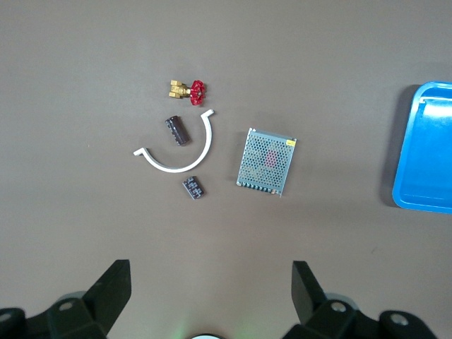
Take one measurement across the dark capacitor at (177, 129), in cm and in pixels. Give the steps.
True size ≈ 6.1 cm
Edge pixels: (171, 117), (185, 143)
Apparent size = √((185 − 171)² + (143 − 117)²) = 30 px
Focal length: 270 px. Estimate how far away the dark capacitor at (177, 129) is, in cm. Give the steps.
Depth = focal length × true size / apparent size = 270 × 6.1 / 30 = 54.9 cm
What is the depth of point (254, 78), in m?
0.583
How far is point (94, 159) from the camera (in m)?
0.636
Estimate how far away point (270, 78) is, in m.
0.581
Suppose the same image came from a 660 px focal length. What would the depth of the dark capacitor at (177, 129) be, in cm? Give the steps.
Depth = focal length × true size / apparent size = 660 × 6.1 / 30 = 134.2 cm
